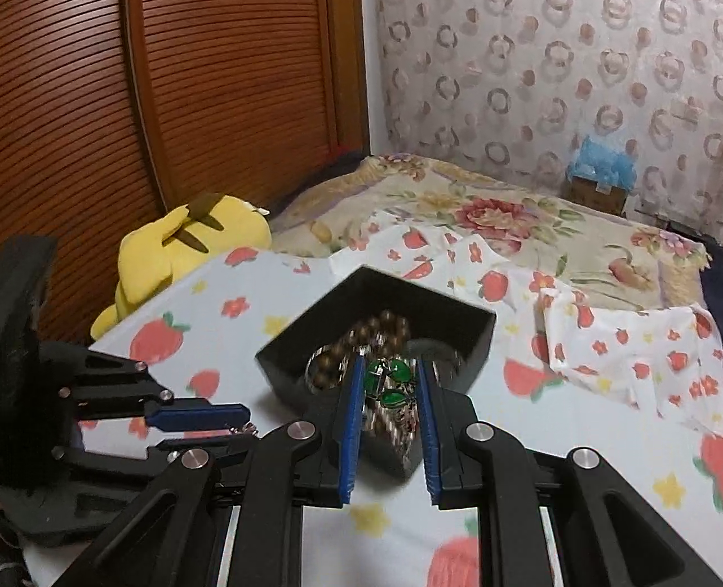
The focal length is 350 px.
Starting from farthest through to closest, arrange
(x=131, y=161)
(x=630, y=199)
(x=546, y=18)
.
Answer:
(x=630, y=199) > (x=546, y=18) > (x=131, y=161)

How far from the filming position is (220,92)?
0.82m

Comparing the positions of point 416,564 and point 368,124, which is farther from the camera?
point 368,124

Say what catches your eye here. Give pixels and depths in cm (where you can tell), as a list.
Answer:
- yellow plush toy [189,243]: 67.0 cm
- wooden slatted wardrobe [110,97]
- silver chain [392,426]
- floral quilt [505,221]: 102.2 cm

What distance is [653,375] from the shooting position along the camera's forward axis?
1.479 ft

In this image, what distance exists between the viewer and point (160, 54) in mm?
619

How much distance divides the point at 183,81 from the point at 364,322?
854mm

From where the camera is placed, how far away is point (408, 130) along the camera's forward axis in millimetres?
2084

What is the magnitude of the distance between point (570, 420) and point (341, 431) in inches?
8.77

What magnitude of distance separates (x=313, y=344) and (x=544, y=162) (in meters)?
1.91

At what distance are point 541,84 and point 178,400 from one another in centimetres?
200.5

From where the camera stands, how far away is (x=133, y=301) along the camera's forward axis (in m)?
0.55

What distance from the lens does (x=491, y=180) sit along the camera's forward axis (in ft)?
4.07

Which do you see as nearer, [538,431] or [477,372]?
[538,431]

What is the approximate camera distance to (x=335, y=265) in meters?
0.80

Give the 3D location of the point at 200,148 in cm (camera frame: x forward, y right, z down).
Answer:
(84.5, -46.3, -40.1)

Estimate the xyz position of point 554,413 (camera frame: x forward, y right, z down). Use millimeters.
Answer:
(228, 147, 95)

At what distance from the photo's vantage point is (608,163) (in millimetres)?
1372
